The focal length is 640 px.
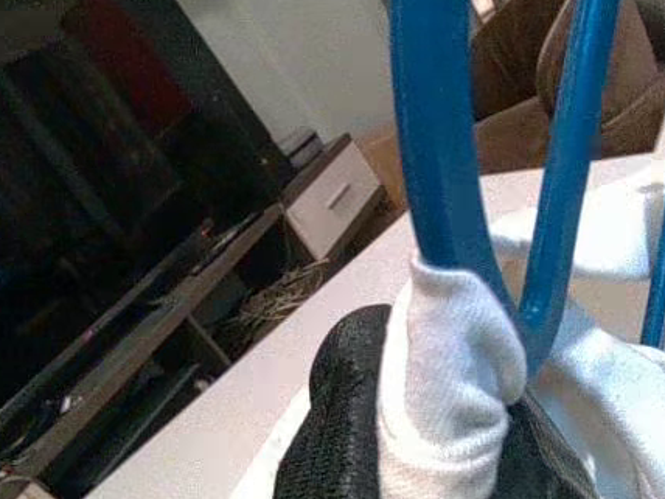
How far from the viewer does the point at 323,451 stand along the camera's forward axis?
0.208 feet

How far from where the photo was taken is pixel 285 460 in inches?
2.69

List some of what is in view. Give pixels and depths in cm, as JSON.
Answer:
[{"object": "cloth", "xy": [446, 380], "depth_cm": 5.7}]

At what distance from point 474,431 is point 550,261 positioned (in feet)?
0.094

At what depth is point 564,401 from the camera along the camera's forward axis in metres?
0.092

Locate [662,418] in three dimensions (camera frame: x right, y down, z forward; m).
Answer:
(0.051, 0.026, 0.093)

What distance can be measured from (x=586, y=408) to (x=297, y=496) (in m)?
0.052

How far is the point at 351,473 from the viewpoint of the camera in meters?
0.060

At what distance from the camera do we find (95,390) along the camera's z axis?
1182 millimetres

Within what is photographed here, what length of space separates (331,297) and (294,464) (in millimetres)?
715

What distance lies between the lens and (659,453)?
0.296 ft

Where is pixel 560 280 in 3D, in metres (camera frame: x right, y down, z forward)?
(0.029, 0.004, 0.078)

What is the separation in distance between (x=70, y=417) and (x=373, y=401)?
121.4cm

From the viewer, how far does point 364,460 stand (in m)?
0.060

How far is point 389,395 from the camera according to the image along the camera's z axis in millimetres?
59
